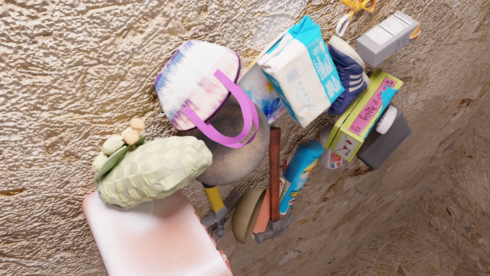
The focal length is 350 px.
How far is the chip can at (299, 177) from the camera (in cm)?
95.7
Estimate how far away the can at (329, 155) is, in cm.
99.6
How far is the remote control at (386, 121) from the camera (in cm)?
91.8
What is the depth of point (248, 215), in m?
0.892
